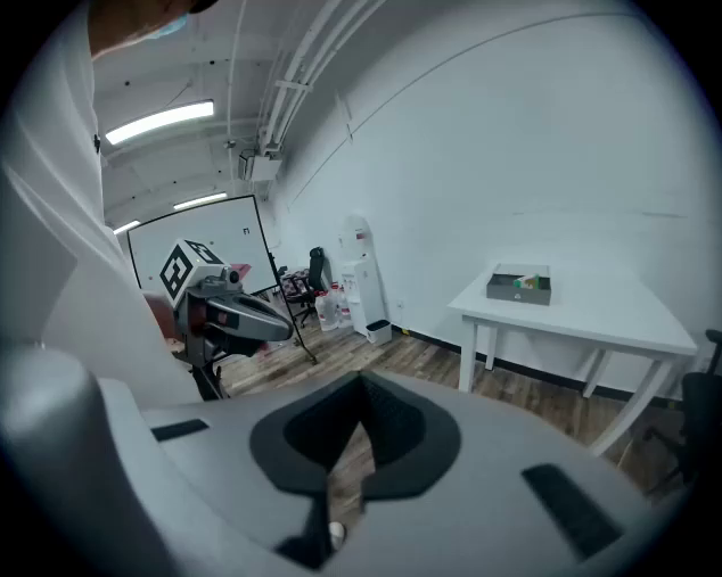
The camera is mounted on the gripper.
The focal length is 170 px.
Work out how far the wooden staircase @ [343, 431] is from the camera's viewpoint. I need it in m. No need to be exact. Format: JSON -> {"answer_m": null}
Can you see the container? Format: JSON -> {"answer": true}
